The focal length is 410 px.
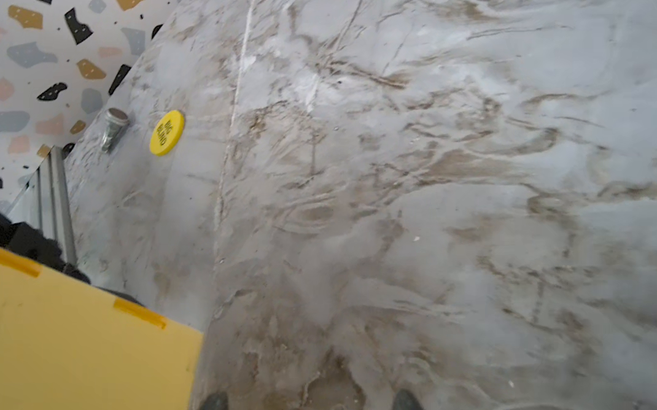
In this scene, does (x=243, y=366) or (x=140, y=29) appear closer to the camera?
(x=243, y=366)

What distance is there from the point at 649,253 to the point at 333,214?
15.7 centimetres

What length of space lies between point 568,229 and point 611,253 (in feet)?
0.06

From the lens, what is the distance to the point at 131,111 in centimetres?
51.4

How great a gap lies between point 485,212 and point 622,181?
0.06 metres

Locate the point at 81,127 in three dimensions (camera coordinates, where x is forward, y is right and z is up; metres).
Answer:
(0.645, -0.401, 0.119)

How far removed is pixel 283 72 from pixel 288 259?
0.16 metres

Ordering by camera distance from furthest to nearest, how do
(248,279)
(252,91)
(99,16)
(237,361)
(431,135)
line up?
(99,16), (252,91), (248,279), (237,361), (431,135)

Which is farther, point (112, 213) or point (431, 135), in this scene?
point (112, 213)

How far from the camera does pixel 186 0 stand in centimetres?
55.0

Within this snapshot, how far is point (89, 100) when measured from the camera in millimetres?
631

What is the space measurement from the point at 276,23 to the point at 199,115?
0.378ft

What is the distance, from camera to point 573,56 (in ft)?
0.71

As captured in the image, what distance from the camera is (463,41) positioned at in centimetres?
25.9

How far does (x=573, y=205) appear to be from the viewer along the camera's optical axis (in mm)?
192

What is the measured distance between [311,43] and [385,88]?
10.1 centimetres

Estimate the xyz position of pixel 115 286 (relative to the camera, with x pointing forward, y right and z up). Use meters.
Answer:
(0.383, -0.200, -0.070)

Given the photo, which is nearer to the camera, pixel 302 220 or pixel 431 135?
pixel 431 135

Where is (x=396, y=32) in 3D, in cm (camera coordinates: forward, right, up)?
(29.4, 4.8, 11.7)

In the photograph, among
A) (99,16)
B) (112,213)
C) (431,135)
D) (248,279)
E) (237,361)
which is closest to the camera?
(431,135)

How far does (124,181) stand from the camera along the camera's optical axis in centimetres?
45.2

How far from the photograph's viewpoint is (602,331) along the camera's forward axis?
0.17 m

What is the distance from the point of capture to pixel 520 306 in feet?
0.62
